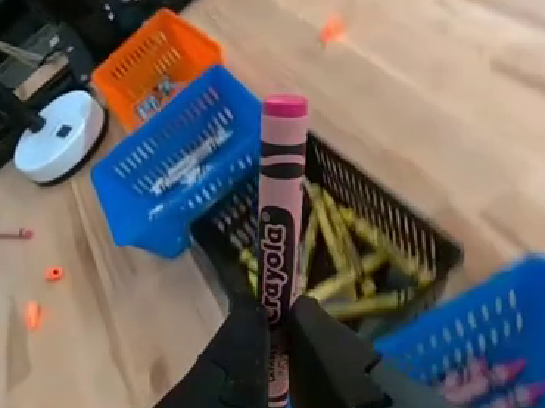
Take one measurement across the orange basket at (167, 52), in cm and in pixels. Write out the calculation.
Physical size ≈ 12.4 cm
Edges: (106, 101), (198, 30)
Apparent size = √((198 − 106)² + (101 − 30)²) = 116 px
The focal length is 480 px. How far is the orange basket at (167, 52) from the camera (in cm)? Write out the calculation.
Depth = focal length × physical size / apparent size = 480 × 12.4 / 116 = 51.3 cm
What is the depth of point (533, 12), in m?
0.353
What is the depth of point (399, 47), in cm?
40.3
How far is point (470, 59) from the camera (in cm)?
36.1
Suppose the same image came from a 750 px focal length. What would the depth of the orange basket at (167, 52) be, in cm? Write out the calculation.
Depth = focal length × physical size / apparent size = 750 × 12.4 / 116 = 80.2 cm
